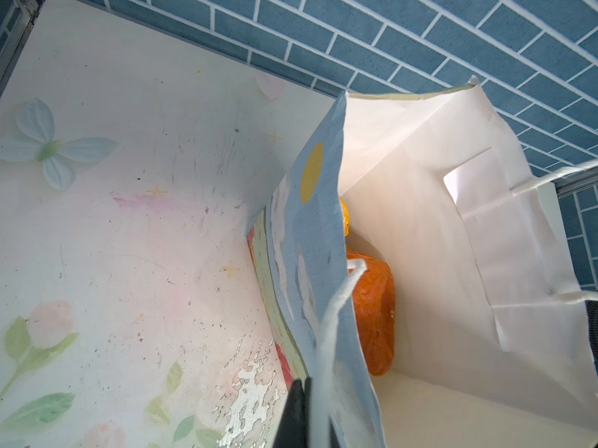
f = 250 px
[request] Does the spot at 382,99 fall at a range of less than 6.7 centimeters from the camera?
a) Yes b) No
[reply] b)
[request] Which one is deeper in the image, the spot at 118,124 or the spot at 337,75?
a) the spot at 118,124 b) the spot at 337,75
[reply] b)
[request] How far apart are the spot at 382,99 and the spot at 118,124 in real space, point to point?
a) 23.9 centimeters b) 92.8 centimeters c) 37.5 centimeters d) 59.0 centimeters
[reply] c)
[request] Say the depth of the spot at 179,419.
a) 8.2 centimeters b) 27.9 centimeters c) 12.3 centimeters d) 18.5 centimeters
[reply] b)
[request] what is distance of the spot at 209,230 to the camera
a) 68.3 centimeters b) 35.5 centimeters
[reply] b)
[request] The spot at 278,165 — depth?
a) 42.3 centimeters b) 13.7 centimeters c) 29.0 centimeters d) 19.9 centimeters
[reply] a)
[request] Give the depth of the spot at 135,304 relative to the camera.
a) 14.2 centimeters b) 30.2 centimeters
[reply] b)
